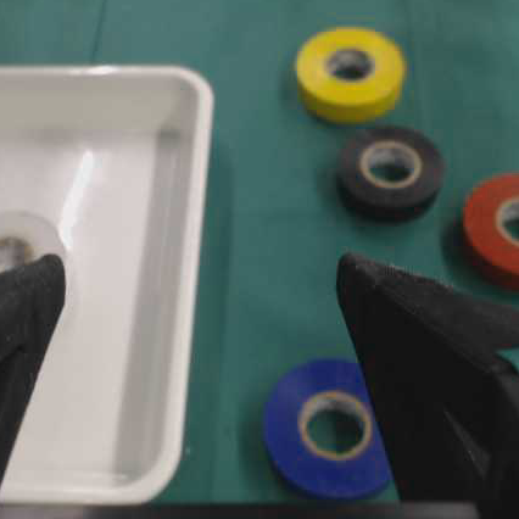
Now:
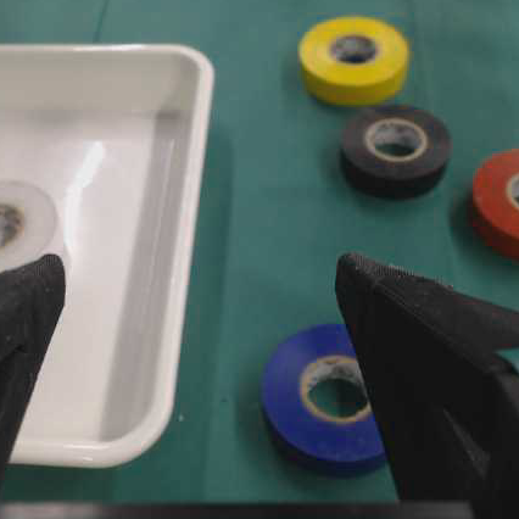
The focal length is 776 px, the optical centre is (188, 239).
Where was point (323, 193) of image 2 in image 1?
[320, 217]
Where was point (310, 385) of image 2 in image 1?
[308, 421]
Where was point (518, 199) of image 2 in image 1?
[507, 227]
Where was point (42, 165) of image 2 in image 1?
[46, 188]
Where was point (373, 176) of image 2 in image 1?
[369, 203]
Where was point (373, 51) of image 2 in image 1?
[369, 66]
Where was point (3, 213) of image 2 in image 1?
[12, 245]
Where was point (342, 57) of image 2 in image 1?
[339, 72]
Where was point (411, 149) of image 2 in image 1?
[404, 174]
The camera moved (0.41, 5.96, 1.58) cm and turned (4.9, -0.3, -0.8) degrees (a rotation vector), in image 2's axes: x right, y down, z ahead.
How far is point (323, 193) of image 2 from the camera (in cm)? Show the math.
Match in image 1: (320, 217)
Lens distortion: small
With the camera's turn undone = (320, 217) rotated by (-4.9, 0.3, 0.8) degrees = (324, 285)
Shift in y = 285 - 193 = 92 px
Pixels from centre = 285 - 239 = 46 px
Depth = (focal length * move down - pixels from centre * move ahead) / shift = (776 * 5.96 - 46 * 1.58) / 92 = (4624.96 - 72.68) / 92 = 4552.28 / 92 = 49.5 cm
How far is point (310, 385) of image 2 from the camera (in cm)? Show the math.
Match in image 1: (308, 421)
Lens distortion: small
With the camera's turn undone = (308, 421) rotated by (-4.9, 0.3, 0.8) degrees = (312, 495)
Shift in y = 495 - 385 = 110 px
Pixels from centre = 495 - 239 = 256 px
Depth = (focal length * move down - pixels from centre * move ahead) / shift = (776 * 5.96 - 256 * 1.58) / 110 = (4624.96 - 404.48) / 110 = 4220.48 / 110 = 38.4 cm
